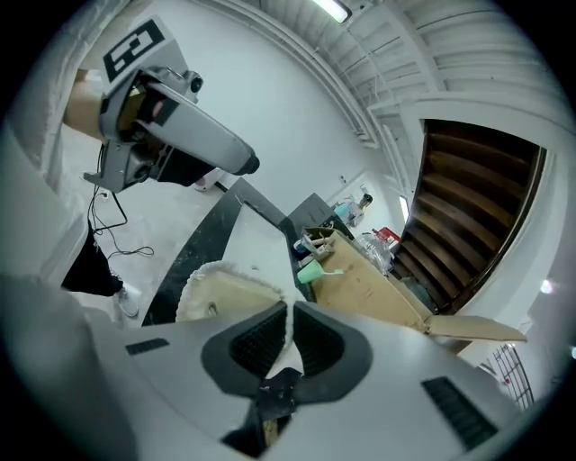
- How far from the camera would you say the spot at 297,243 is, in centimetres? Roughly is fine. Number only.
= 65
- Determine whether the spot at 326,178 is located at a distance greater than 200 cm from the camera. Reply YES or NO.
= YES
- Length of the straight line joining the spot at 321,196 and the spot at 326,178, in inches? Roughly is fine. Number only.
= 15
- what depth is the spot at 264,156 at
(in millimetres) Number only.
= 2111
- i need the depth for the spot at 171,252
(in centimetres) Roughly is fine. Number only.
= 95
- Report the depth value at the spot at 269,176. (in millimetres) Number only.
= 2309
